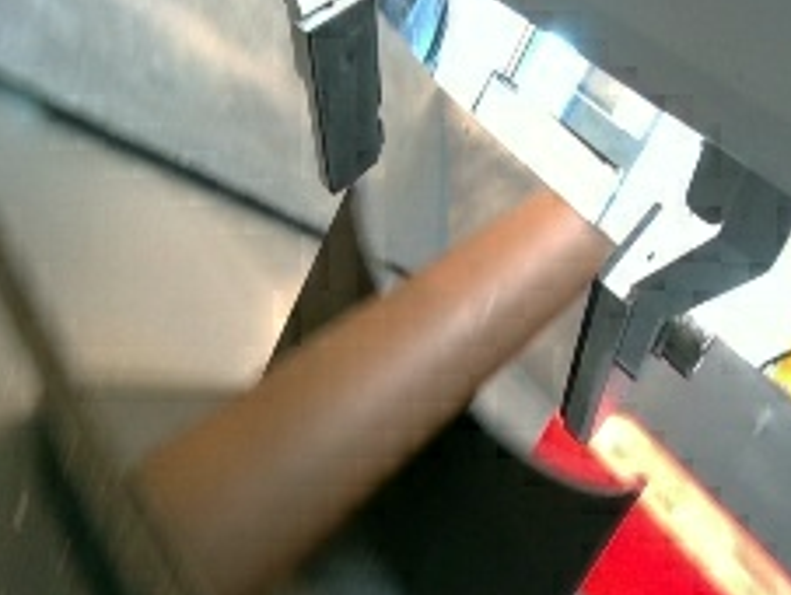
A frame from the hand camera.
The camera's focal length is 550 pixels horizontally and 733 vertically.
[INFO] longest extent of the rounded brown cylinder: 0.141 m.
